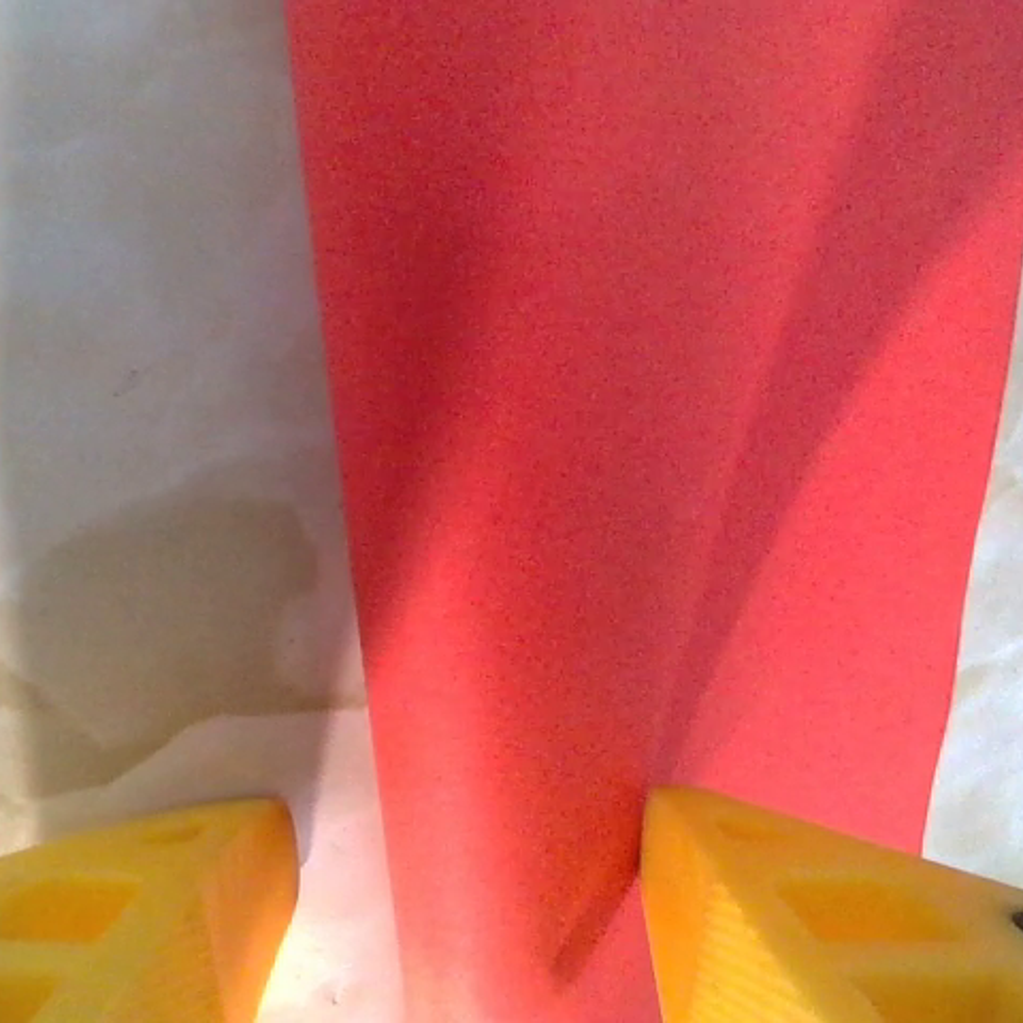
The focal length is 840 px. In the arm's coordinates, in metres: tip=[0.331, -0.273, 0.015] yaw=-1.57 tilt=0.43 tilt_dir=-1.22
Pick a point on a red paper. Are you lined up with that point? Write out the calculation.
Red paper: pixel (634, 320)
Spot straight below the gripper: (453, 821)
Error right in the picture ≈ 0.019 m
Error up in the picture ≈ 0.054 m
Picture right, in the arm's axes = (cos(yaw), sin(yaw)) = (cos(-1.57), sin(-1.57)) = (0.001, -1.000)
Picture up, in the arm's axes = (-sin(yaw), cos(yaw)) = (1.000, 0.001)
Move = error right × picture right + error up × picture up = 0.019 × (0.001, -1.000) + 0.054 × (1.000, 0.001) = (0.054, -0.019) m
Target = tip + move = (0.331, -0.273) + (0.054, -0.019) = (0.385, -0.292) m
Length of the move = √(0.054² + (-0.019)²) = 0.057 m
Lined up (within 0.02 m)? 0.057 ≥ 0.02, so no
